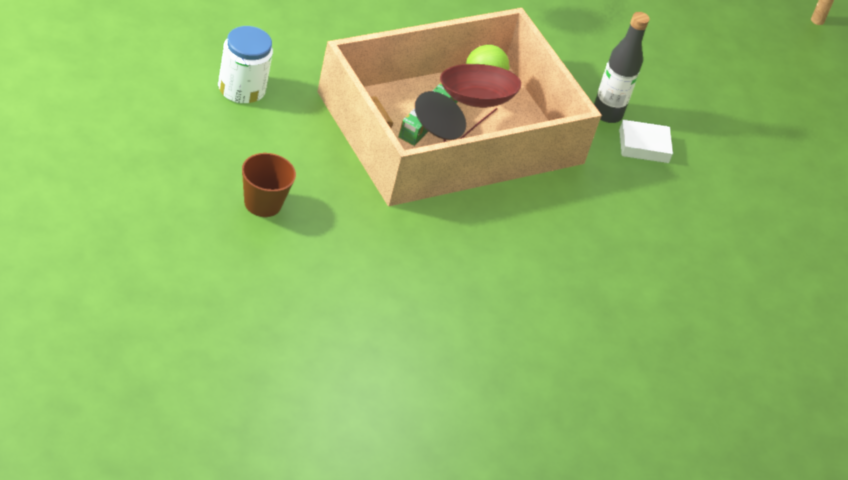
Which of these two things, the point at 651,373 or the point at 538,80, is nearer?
the point at 651,373

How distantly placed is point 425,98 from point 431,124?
5.8cm

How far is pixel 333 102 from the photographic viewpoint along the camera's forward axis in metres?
3.443

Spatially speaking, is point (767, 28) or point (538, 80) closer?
point (538, 80)

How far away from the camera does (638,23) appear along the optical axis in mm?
3443

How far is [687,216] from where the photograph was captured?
345.6cm

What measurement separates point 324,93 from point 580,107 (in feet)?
1.504

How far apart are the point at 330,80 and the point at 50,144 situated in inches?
19.99

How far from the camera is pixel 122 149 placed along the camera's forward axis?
3.299 m

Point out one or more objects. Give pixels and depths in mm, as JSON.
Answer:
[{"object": "jar", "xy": [245, 64], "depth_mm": 3364}, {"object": "box", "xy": [645, 141], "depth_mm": 3536}]

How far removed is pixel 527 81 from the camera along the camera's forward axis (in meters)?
3.599

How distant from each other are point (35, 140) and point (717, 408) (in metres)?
1.224

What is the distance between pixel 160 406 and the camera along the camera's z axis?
2.933m

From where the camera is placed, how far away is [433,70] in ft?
11.750

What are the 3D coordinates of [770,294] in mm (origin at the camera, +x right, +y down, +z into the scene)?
(601, 95, 3359)

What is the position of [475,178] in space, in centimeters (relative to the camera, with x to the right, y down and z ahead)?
(9.0, -10.7, 338.3)

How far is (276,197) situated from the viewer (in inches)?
126.36

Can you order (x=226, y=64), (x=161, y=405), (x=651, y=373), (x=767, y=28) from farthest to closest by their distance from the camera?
(x=767, y=28), (x=226, y=64), (x=651, y=373), (x=161, y=405)
